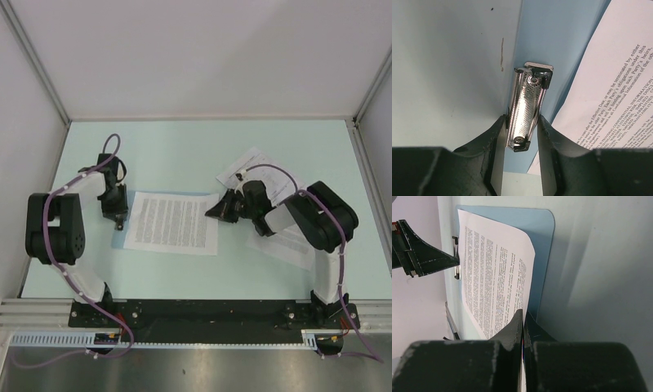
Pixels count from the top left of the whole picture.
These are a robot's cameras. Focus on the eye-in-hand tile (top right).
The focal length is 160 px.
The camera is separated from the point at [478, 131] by 17.8 cm.
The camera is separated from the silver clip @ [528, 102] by 14.0 cm.
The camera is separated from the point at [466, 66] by 12.8 cm.
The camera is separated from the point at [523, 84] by 12.9 cm.
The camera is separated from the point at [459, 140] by 18.8 cm.
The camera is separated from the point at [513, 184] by 25.9 cm.
